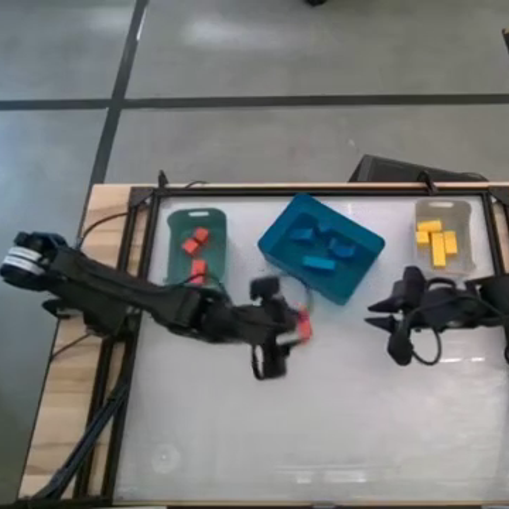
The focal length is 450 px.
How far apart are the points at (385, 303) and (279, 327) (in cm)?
22.7
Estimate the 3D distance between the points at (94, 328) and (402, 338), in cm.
61.1
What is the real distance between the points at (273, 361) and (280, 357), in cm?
1.4
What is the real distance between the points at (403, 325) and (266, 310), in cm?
24.8
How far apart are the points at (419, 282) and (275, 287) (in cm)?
27.4
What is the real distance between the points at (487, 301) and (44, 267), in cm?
71.1
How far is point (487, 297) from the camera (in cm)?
74.4
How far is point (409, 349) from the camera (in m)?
0.789
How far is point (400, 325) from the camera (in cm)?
81.8
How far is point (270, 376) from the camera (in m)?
0.786
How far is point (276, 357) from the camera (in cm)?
78.5
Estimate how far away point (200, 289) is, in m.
0.736
